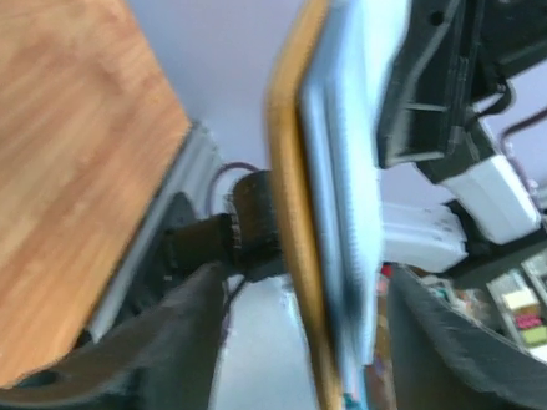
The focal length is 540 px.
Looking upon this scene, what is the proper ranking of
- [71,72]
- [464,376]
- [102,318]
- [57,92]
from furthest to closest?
[71,72] → [57,92] → [102,318] → [464,376]

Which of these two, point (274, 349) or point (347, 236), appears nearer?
point (347, 236)

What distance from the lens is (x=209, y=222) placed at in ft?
1.665

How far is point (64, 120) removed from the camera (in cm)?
44.7

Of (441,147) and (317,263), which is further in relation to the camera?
(441,147)

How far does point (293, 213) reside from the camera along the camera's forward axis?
11.1 centimetres

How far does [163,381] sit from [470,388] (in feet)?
0.147

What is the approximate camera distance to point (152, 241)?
505mm

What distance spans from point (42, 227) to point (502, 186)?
0.376 meters

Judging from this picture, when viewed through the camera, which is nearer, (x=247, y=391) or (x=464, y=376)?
(x=464, y=376)

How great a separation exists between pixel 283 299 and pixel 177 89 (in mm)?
363

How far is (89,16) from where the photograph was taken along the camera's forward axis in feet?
1.824

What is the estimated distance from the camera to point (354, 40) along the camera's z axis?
0.127m

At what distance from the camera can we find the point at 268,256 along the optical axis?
467mm

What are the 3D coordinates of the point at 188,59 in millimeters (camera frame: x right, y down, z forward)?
(-114, -198, 747)

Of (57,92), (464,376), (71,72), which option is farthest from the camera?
(71,72)

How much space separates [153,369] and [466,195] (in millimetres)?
444

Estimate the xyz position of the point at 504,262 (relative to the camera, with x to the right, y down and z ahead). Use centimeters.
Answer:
(24.8, 6.2, 56.0)

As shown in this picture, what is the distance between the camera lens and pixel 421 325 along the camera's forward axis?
0.329 feet

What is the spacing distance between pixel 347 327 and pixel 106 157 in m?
0.399

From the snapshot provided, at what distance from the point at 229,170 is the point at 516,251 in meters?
0.433

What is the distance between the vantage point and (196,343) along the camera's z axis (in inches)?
4.13

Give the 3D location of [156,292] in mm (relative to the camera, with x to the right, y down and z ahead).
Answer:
(-101, 76, 476)
